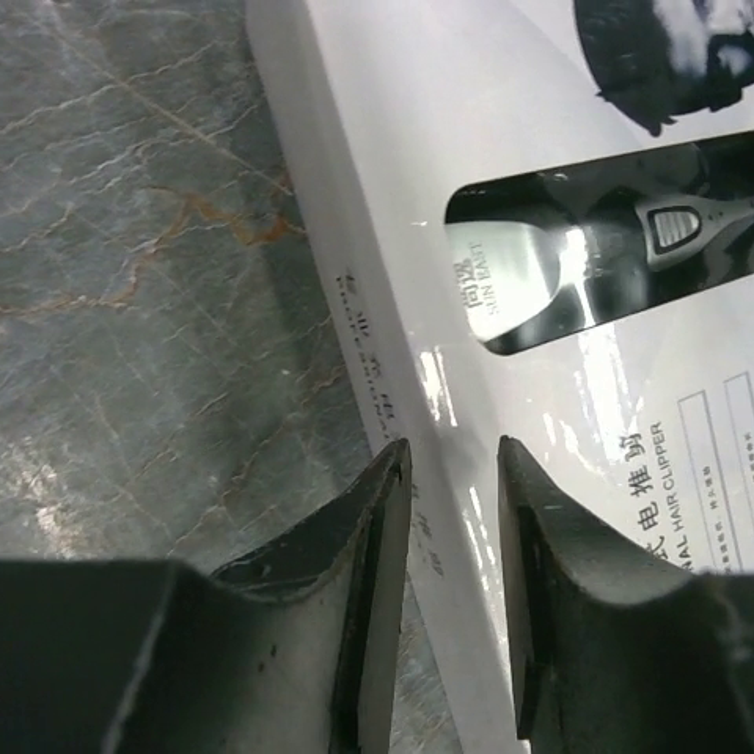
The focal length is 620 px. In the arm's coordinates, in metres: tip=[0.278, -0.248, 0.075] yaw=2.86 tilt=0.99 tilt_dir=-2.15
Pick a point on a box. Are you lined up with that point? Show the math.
Box: pixel (603, 223)
Going straight down, the gripper lands at: (448, 455)
Offset right in the picture ≈ 0.048 m
Offset up in the picture ≈ 0.064 m
Picture right, in the arm's axes = (cos(yaw), sin(yaw)) = (cos(2.86), sin(2.86)) = (-0.961, 0.278)
Picture up, in the arm's axes = (-sin(yaw), cos(yaw)) = (-0.278, -0.961)
Move = offset right · picture right + offset up · picture up = 0.048 · (-0.961, 0.278) + 0.064 · (-0.278, -0.961) = (-0.064, -0.048) m
Target = tip + move = (0.278, -0.248) + (-0.064, -0.048) = (0.214, -0.296) m
Length of the move = √((-0.064)² + (-0.048)²) = 0.080 m
Lined up (within 0.02 m)? 0.080 ≥ 0.02, so no
